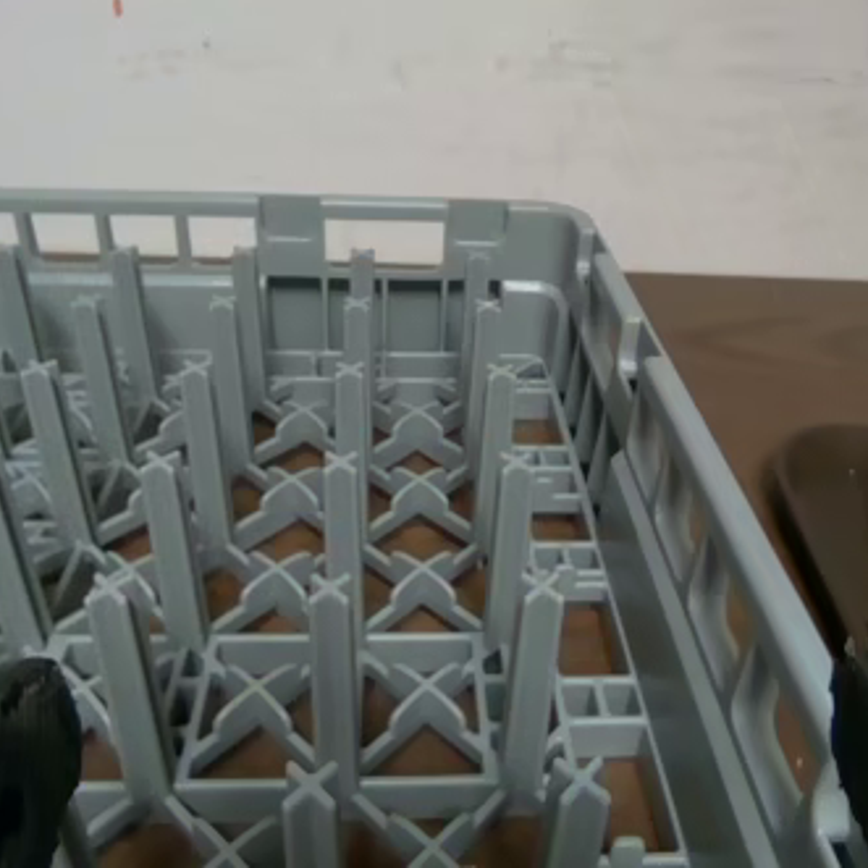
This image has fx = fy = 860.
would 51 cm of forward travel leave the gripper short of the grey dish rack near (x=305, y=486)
no

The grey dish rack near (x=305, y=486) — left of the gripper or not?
yes

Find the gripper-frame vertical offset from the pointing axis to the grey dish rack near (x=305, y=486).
12.0 cm down

